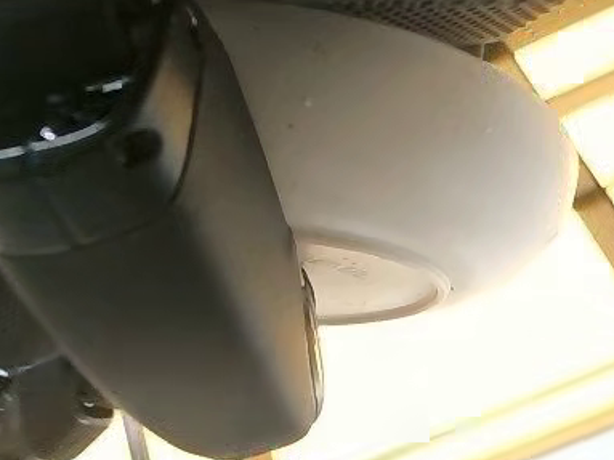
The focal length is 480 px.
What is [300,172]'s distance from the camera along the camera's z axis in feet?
0.274

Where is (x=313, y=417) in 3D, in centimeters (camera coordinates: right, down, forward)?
(0.1, 3.7, 9.6)

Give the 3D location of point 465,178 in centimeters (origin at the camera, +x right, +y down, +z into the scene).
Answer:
(3.0, -1.0, 9.1)

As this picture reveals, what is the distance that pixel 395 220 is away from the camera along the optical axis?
3.54 inches

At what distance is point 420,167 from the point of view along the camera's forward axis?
87mm

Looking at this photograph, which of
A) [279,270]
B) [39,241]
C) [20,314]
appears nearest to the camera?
[39,241]

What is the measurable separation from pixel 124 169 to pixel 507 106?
0.070 m

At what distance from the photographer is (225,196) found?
0.214 feet

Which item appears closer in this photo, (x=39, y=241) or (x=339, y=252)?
(x=39, y=241)

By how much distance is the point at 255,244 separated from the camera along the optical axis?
0.072m

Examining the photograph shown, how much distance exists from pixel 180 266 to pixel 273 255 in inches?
0.73

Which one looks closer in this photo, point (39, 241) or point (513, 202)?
point (39, 241)

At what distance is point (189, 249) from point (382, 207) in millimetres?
40

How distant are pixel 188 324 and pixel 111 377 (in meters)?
0.017

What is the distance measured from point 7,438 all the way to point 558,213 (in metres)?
0.190

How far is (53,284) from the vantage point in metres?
0.063

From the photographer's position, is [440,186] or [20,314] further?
[20,314]

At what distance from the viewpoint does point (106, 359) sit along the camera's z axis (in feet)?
0.236

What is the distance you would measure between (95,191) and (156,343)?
0.026 metres

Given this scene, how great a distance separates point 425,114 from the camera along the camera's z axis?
0.273 ft

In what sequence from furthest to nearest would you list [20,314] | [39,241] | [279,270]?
[20,314] > [279,270] > [39,241]

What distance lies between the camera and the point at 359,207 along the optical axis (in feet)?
0.289

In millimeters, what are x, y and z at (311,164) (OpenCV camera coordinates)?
(1, -11, 83)
